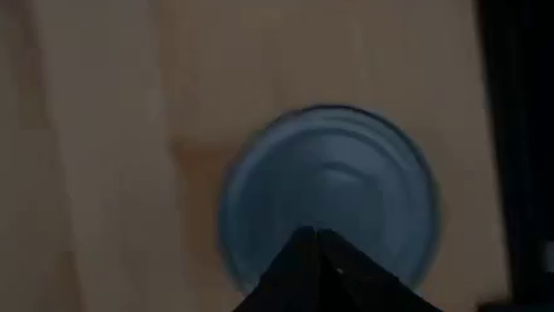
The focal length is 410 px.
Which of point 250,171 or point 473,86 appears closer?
point 250,171

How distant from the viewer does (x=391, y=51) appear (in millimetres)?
189

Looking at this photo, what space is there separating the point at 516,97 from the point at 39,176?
217mm

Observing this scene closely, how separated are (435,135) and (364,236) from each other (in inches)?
2.72

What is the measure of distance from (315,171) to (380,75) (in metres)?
0.063

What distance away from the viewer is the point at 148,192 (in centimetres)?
17.5

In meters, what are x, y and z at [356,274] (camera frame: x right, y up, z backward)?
(0.015, -0.023, -0.077)

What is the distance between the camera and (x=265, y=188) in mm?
154

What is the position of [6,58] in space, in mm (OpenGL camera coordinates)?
(-109, 39, -169)

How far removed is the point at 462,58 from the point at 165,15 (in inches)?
5.34

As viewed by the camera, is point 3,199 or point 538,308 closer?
point 3,199

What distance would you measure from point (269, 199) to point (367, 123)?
0.048 metres

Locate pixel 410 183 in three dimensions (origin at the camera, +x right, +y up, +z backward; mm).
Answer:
(52, -11, -158)

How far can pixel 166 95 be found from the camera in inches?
6.96

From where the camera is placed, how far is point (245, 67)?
0.594 feet

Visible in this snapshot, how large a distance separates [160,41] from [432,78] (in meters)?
0.123

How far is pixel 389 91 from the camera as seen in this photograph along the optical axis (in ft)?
0.620

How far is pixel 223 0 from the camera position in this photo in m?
0.180

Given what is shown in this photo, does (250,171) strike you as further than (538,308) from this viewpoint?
No

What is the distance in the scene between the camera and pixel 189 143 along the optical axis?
17.8 cm

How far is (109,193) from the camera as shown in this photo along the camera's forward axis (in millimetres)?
173
